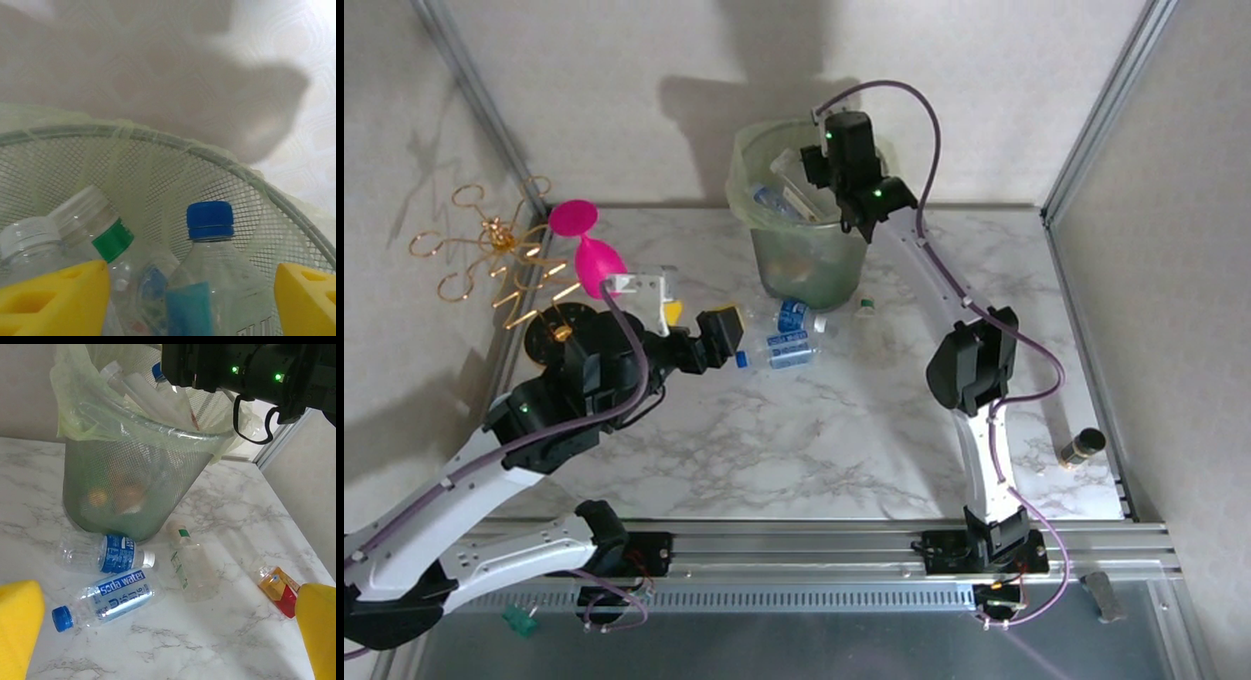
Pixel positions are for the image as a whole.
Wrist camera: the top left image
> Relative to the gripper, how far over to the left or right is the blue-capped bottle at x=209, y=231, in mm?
About 10 mm right, I think.
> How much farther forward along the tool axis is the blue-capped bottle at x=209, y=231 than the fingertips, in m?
0.068 m more.
